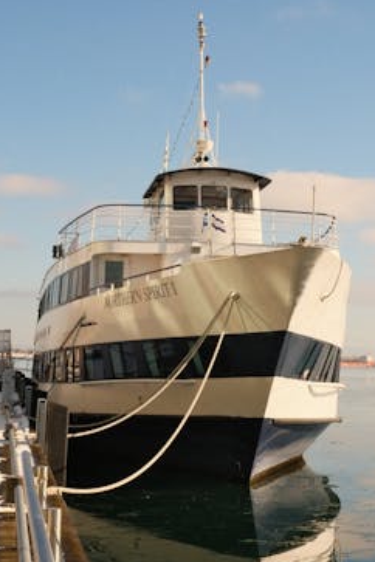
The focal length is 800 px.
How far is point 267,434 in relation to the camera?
16.4m

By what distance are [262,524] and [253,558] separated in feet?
8.47

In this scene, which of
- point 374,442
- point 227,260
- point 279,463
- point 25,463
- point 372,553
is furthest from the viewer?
point 374,442

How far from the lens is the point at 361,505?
686 inches

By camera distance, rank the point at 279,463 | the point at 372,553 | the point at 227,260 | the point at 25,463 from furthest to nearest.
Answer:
the point at 279,463 → the point at 227,260 → the point at 372,553 → the point at 25,463

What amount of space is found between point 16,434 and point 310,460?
56.2 feet

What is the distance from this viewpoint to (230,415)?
1617 centimetres

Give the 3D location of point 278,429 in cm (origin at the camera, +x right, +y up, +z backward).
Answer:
(191, -314, -1671)

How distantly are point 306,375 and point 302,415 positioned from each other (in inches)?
35.3

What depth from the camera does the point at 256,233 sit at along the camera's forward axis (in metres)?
20.5

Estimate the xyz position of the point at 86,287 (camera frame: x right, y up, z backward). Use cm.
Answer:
(-249, -17, -1961)

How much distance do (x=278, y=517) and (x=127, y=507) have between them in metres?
3.07

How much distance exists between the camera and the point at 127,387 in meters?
17.4

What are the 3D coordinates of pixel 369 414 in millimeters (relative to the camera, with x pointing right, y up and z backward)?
(10858, -7983, -47195)

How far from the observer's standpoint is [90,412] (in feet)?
62.1

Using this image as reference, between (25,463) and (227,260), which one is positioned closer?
(25,463)

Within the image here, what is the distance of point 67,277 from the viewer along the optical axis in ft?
70.9

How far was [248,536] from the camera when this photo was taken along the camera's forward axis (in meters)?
13.8

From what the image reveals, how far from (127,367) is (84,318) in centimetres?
247

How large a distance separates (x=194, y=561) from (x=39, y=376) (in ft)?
53.6

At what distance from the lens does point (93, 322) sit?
1886 centimetres

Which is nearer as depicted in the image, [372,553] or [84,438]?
[372,553]
